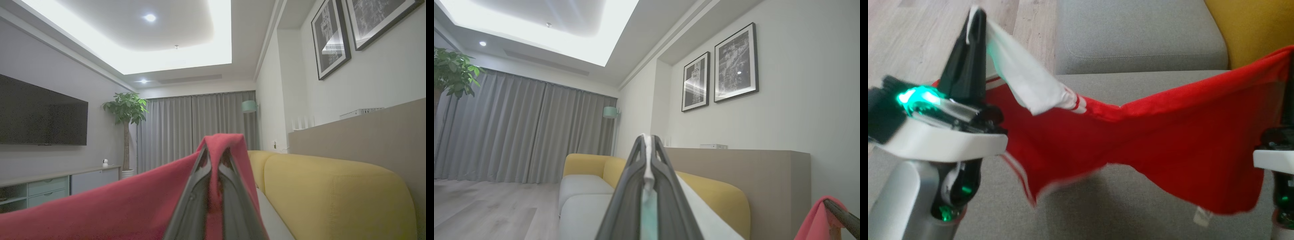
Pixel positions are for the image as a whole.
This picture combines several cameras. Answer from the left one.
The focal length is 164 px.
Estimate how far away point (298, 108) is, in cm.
185.0
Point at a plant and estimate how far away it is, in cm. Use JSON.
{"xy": [126, 113], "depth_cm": 328.9}
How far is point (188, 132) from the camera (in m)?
4.01
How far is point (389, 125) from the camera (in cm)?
58.7
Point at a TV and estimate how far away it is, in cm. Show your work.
Position in the image: (40, 116)
Edge pixels: (42, 144), (44, 88)
Apparent span = sqrt((44 - 42)^2 + (144 - 88)^2) = 56 px
Real span: about 70.5 cm
Distance from the camera = focal length * real span / apparent span = 164 * 70.5 / 56 = 206.5 cm
